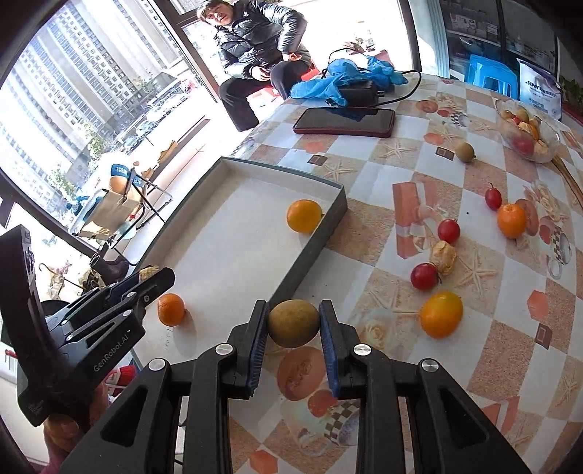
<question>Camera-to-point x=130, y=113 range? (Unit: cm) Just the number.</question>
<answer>151.2</answer>
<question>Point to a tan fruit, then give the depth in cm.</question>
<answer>x=443, y=257, 15.5 cm</answer>
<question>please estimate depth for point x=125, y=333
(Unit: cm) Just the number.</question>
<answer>9.7</answer>
